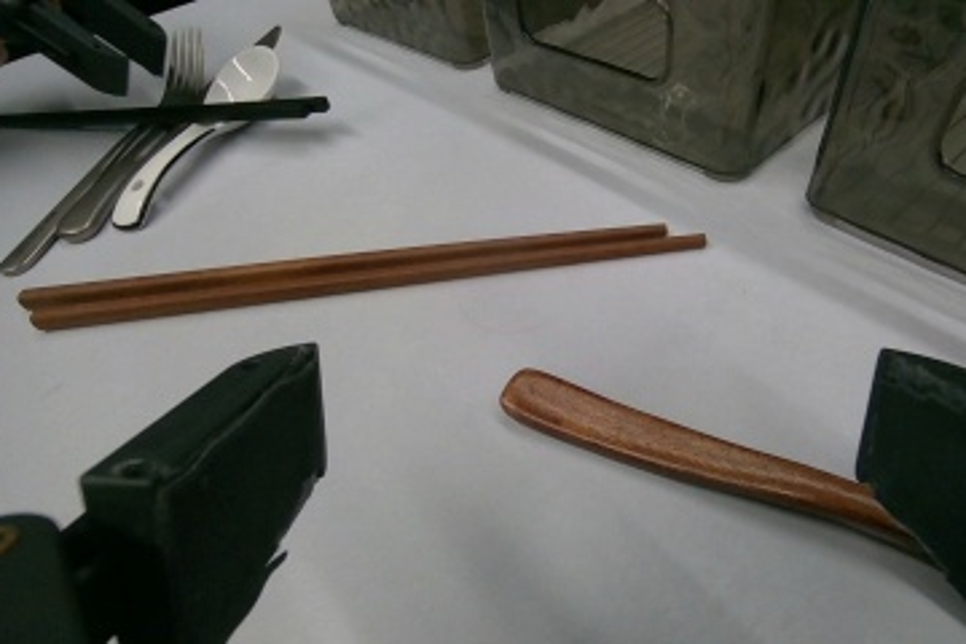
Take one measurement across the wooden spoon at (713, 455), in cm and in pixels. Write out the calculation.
Real size ≈ 1.3 cm
Edge pixels: (704, 483), (720, 438)
Size in the image = √((720 − 704)² + (483 − 438)²) = 48 px
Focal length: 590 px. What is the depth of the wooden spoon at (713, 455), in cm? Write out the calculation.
Distance = focal length × real size ÷ size in the image = 590 × 1.3 ÷ 48 = 16.0 cm
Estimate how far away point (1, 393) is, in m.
0.203
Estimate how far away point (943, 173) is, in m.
0.167
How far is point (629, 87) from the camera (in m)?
0.234
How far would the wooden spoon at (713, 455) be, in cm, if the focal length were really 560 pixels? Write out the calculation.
Distance = focal length × real size ÷ size in the image = 560 × 1.3 ÷ 48 = 15.2 cm
